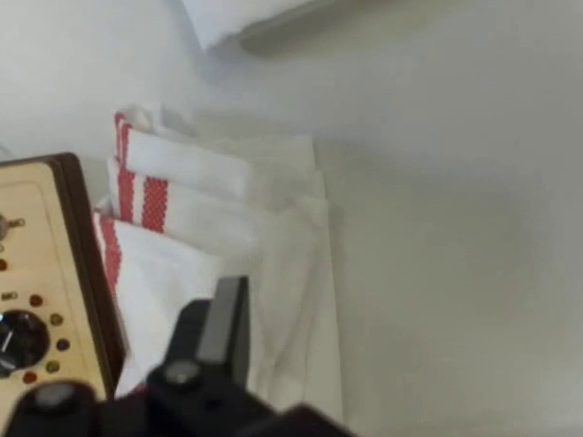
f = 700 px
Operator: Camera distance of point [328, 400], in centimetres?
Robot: The camera sees point [328, 400] at a depth of 32.7 centimetres.
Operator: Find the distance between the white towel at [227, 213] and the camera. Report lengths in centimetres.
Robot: The distance from the camera to the white towel at [227, 213] is 25.9 centimetres.
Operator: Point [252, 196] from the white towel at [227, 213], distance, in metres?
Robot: The actual distance between point [252, 196] and the white towel at [227, 213] is close to 0.012 metres.
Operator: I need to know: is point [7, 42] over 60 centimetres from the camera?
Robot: no
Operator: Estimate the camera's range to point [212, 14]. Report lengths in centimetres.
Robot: From the viewpoint of this photo, point [212, 14] is 28.3 centimetres away.
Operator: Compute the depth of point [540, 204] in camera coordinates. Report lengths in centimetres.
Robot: Relative to the camera, point [540, 204] sits at a depth of 30.7 centimetres.
